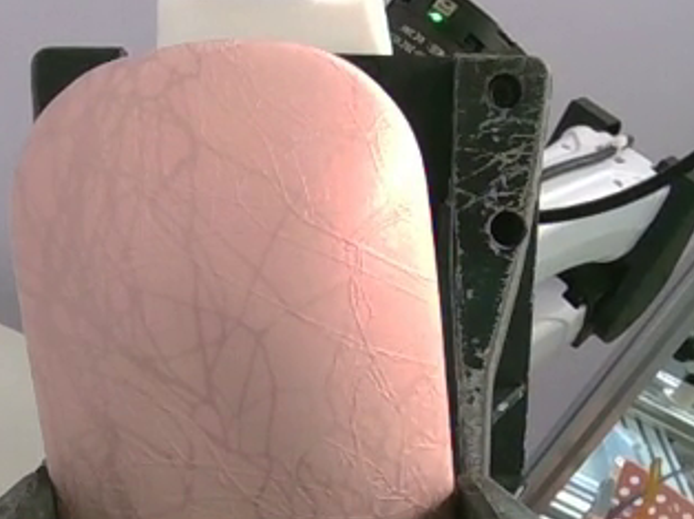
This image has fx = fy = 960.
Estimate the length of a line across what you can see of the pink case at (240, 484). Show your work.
Real size: about 5.7 cm
Edges: (60, 503), (451, 464)
Size in pixels = sqrt((451 - 60)^2 + (503 - 464)^2) = 393 px
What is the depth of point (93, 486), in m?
0.134
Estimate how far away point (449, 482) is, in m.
0.140
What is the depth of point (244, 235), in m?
0.122
